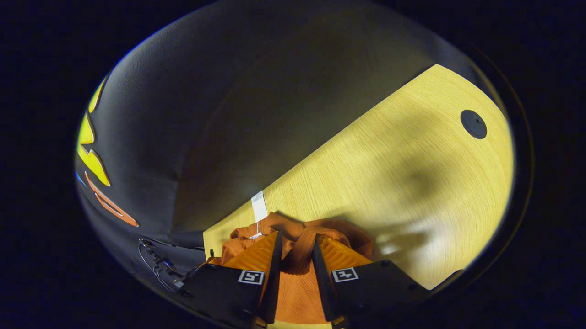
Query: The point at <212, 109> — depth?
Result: 11.8 cm
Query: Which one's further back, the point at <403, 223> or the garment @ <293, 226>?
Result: the garment @ <293, 226>
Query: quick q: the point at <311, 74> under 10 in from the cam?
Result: yes
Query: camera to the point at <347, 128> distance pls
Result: 26.3 cm
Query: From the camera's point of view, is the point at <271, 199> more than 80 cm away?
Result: no
